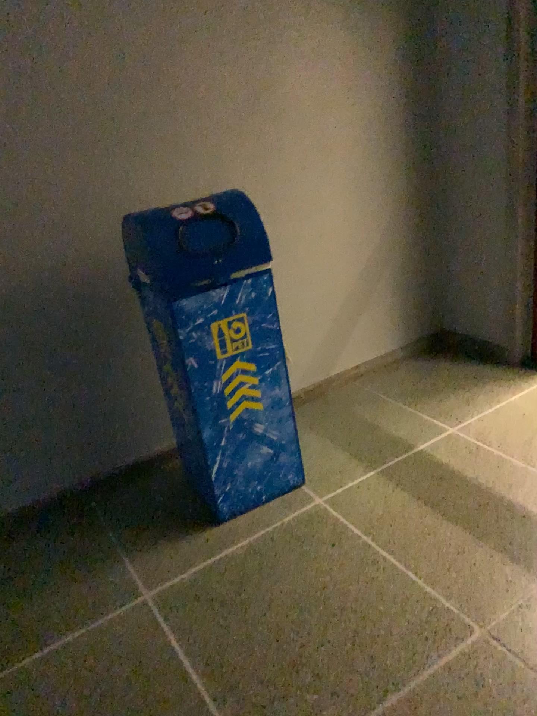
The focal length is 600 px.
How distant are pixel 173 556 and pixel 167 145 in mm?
1468

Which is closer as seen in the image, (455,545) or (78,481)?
(455,545)

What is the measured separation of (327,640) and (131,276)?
1.22 m

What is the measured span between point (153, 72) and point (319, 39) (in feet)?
2.39

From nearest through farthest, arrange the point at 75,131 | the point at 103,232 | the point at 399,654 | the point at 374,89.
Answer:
the point at 399,654 → the point at 75,131 → the point at 103,232 → the point at 374,89

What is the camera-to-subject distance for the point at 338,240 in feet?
8.92

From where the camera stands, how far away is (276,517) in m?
2.12

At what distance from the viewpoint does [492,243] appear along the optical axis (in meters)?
2.74

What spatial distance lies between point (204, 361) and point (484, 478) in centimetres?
109

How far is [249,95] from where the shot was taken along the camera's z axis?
231 cm

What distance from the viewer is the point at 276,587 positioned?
1.82m

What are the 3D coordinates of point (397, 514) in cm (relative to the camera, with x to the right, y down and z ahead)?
(44, 56, 204)

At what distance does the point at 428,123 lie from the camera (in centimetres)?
278

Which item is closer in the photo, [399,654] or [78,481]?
[399,654]

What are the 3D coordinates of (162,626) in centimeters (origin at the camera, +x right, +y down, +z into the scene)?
(-31, 81, 174)

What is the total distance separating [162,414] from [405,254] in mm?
1426

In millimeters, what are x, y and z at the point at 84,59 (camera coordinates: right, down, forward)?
(-608, -967, 1978)

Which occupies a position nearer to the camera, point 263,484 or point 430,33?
point 263,484

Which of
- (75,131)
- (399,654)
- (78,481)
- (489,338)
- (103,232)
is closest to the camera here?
(399,654)

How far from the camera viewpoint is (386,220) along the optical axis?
2.84m

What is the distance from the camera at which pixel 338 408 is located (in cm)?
276

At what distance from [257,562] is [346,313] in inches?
52.5

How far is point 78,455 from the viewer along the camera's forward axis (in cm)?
236
